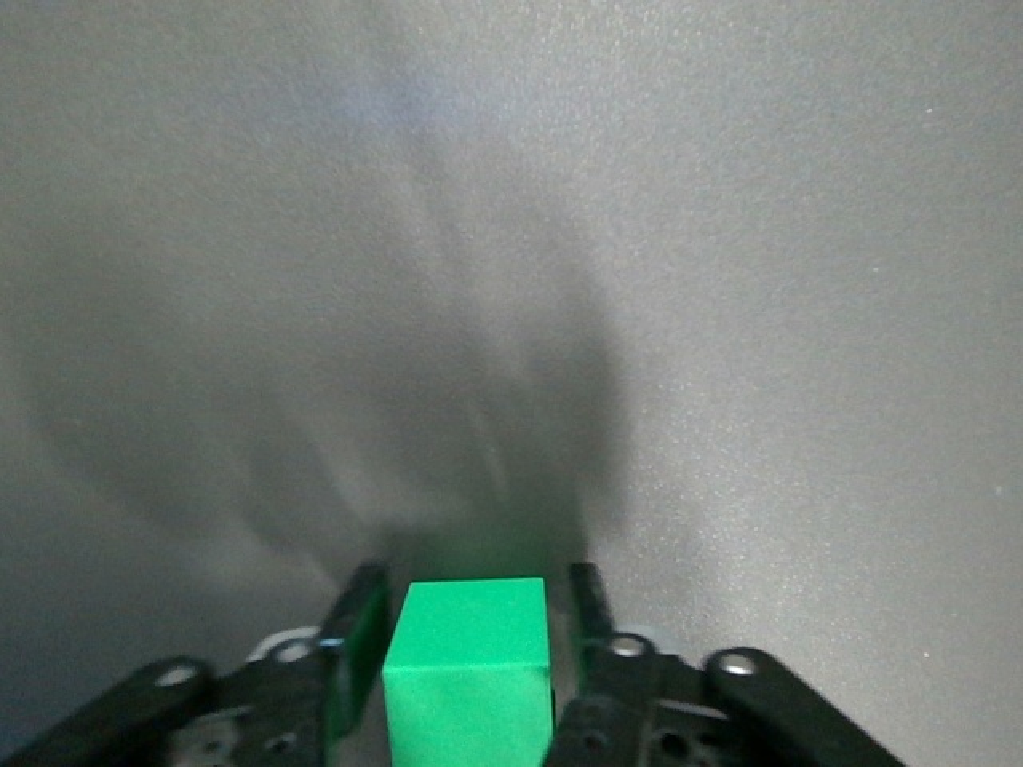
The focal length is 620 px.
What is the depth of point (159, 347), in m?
0.14
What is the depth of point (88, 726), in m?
0.10
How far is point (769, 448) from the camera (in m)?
0.15
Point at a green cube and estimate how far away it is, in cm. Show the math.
Pixel: (470, 663)
Opposite edges: (382, 677), (550, 671)
Size in pixels = √((550 − 382)² + (677 − 671)²) = 168 px
True size ≈ 3.2 cm
Depth = focal length × true size / size in pixels = 620 × 3.2 / 168 = 11.8 cm
